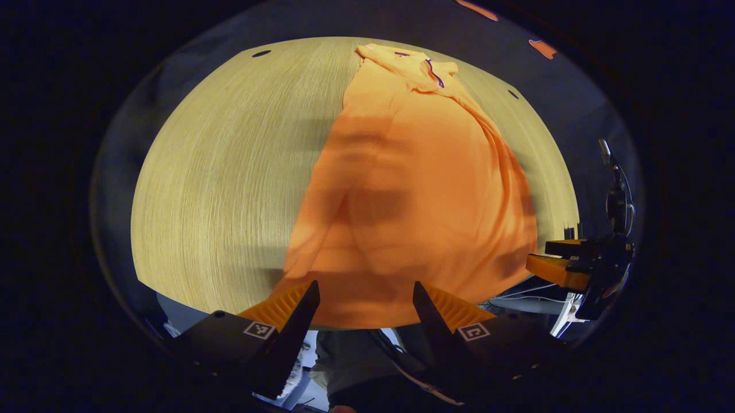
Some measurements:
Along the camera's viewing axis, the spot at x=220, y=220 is 16.1 cm out.
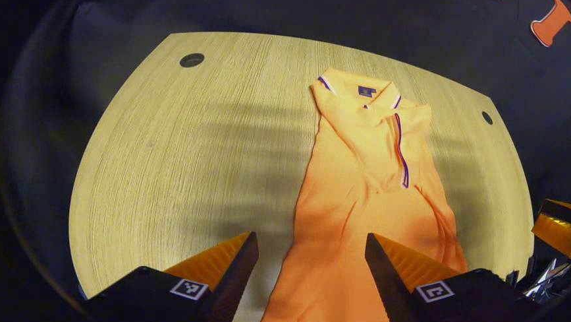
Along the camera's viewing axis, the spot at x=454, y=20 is 25.8 cm out.
